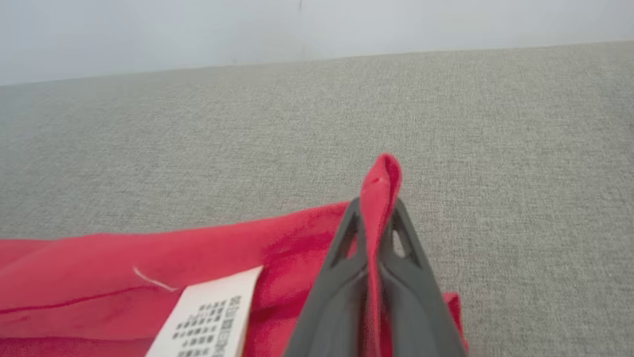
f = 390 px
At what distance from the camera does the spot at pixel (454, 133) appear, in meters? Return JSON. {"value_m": 0.227}
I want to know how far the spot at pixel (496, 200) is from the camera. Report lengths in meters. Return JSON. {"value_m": 0.180}
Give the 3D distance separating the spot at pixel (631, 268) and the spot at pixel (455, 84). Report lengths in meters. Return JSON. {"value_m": 0.177}
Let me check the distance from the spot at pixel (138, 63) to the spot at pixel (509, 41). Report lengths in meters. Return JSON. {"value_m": 0.528}
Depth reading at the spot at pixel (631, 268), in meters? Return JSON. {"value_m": 0.137}
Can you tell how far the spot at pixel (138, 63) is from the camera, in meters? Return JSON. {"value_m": 0.637}
